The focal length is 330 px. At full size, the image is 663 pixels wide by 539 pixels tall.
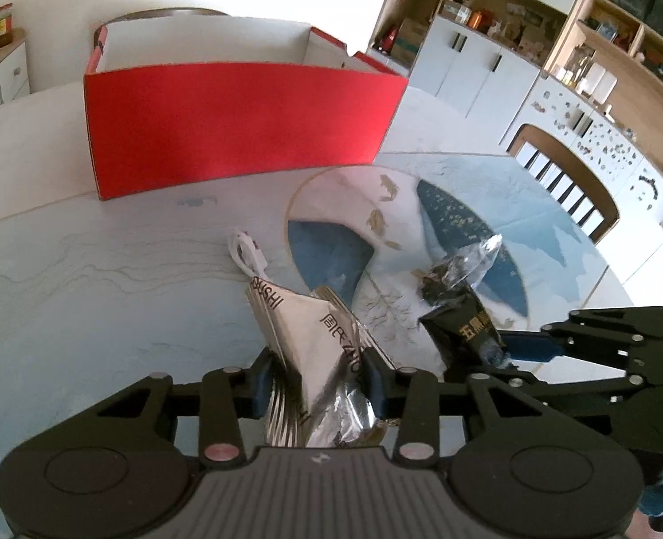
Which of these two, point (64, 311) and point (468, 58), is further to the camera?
point (468, 58)

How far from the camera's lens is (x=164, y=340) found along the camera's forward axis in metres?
0.168

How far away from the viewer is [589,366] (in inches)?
10.27

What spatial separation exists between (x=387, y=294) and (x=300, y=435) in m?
0.144

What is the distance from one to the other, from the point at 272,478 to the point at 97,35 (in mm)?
1036

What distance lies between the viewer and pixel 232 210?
0.815 feet

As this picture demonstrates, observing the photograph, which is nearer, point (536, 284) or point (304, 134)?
point (304, 134)

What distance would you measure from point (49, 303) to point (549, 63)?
2.406 meters

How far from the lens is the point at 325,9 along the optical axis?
973mm

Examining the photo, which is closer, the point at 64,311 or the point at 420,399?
the point at 420,399

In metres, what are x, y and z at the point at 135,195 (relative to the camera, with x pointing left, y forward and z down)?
(0.156, 0.229, -0.060)

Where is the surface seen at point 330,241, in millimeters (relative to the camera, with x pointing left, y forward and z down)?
(1, 258, -22)

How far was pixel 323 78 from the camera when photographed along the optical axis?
9.15 inches

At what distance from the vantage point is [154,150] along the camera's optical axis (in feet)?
0.687

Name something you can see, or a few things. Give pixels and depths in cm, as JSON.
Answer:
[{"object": "crumpled silver foil packet", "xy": [319, 334], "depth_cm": 12.8}, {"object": "desk", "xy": [101, 299], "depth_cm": 16.9}, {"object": "red box", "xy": [234, 126], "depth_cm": 23.1}]

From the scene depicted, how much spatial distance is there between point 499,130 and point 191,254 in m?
2.305

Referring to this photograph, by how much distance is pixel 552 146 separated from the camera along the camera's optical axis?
848 mm

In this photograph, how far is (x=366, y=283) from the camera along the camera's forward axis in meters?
0.241
